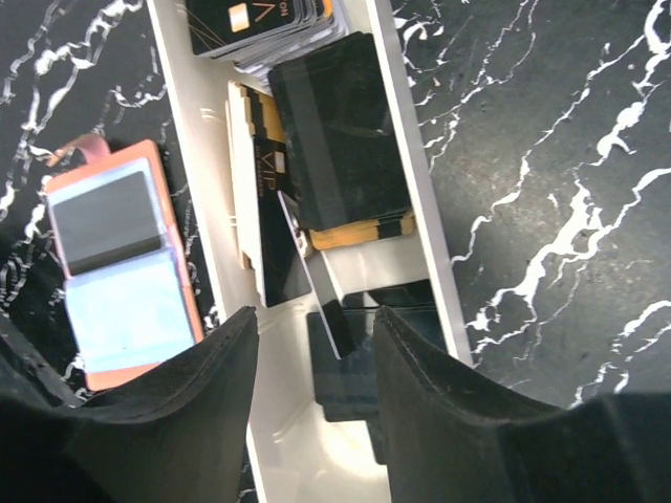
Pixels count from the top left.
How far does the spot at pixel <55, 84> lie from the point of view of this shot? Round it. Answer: 0.32 m
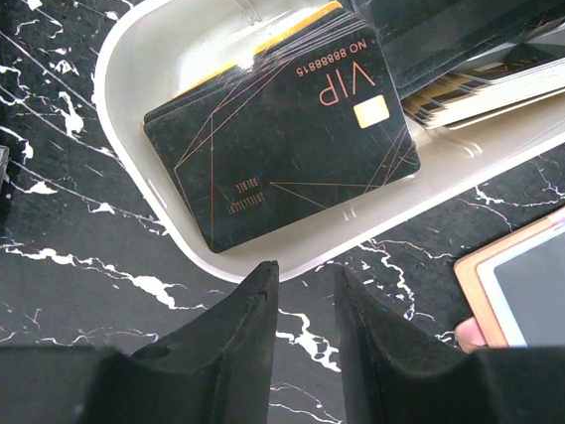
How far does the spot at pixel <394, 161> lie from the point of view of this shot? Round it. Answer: 0.15 m
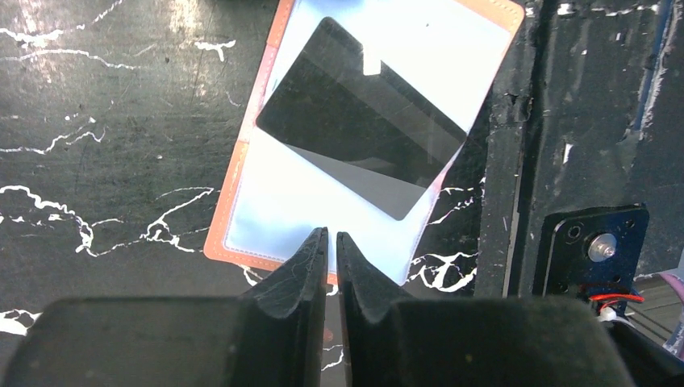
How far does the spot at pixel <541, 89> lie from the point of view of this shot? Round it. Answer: 0.19 m
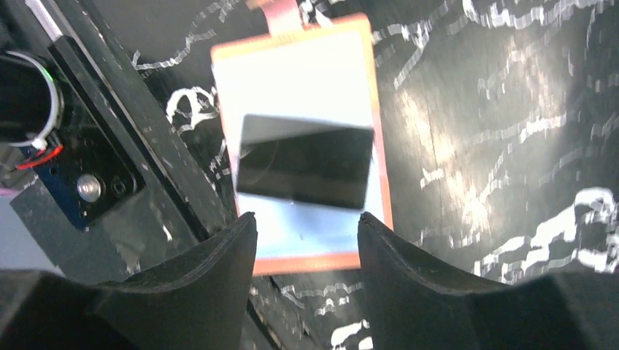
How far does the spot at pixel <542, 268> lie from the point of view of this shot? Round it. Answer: 0.20 m
